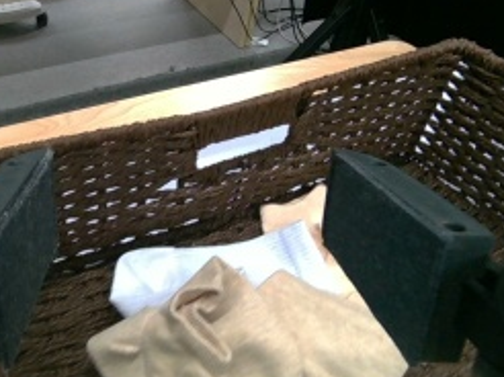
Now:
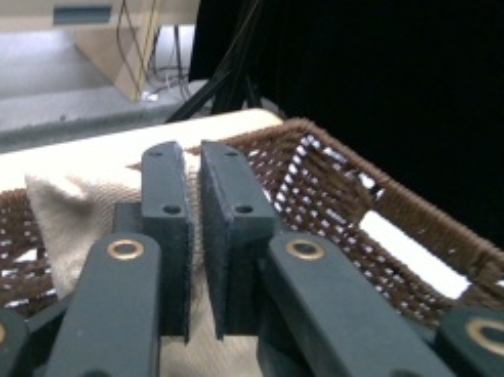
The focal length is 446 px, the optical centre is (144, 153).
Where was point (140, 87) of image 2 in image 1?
[250, 31]
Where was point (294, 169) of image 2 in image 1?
[447, 96]
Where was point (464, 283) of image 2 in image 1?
out of view
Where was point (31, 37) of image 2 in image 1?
out of view
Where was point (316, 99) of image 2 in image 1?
[459, 30]
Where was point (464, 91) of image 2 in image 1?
out of view
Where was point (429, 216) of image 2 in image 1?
out of view
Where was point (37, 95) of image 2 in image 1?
[146, 47]
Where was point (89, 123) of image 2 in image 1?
[198, 73]
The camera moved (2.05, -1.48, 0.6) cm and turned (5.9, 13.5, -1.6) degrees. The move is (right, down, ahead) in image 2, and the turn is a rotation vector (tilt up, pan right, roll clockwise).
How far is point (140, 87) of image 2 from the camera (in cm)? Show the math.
In image 1: (250, 31)
Lens distortion: small
Without the rotation = (250, 31) rotated by (-5.9, -13.5, 1.6) degrees = (144, 83)
Disparity in x = 144 - 140 = 4 px, too small to triangulate
Estimated depth ≈ 185.5 cm
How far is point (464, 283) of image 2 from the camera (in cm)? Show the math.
In image 1: out of view, so can't triangulate
Estimated depth ≈ 30.6 cm
